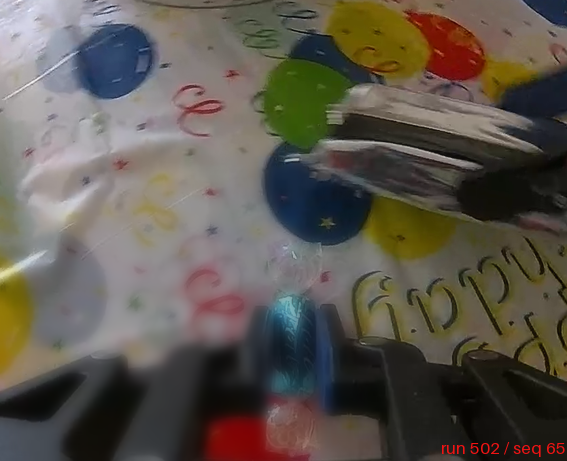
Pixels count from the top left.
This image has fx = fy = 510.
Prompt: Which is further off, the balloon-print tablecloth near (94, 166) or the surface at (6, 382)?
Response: The balloon-print tablecloth near (94, 166).

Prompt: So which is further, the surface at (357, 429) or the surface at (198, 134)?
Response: The surface at (198, 134).

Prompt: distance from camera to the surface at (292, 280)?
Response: 0.179m.

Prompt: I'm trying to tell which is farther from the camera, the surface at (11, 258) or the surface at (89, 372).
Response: The surface at (11, 258).

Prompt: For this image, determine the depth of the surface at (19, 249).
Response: 0.186m.

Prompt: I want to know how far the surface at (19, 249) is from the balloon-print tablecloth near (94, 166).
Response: 0.047m.

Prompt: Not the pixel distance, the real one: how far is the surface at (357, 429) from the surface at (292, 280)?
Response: 0.057m.

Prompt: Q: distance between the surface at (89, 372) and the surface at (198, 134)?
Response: 0.137m.

